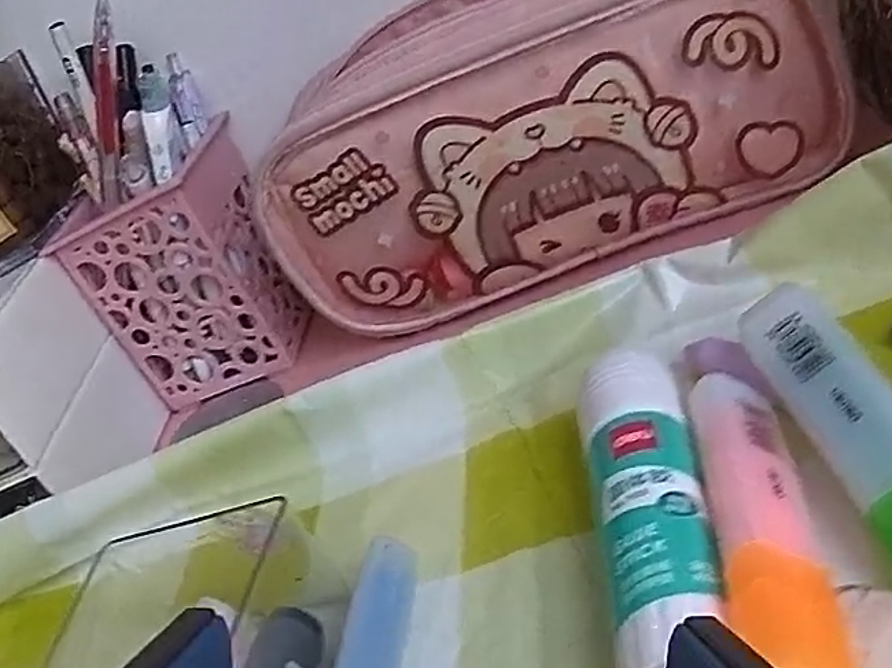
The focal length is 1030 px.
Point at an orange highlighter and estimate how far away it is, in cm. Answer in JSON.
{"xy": [784, 609], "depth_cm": 19.1}
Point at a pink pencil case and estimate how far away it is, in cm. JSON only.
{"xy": [563, 109], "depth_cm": 34.5}
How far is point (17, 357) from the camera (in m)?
0.38
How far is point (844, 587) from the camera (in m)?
0.21
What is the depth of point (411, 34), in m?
0.35
